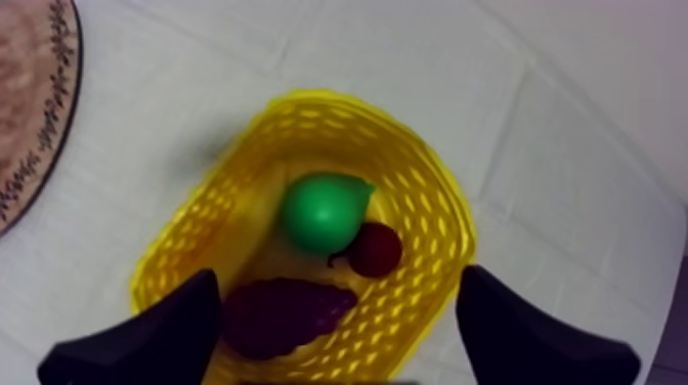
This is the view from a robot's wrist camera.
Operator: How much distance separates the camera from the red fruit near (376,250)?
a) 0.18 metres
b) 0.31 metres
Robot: b
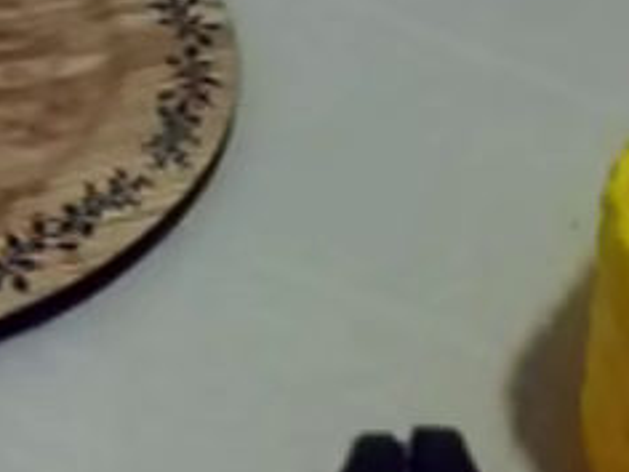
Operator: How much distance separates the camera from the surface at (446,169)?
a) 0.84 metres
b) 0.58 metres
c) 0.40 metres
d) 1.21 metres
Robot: c
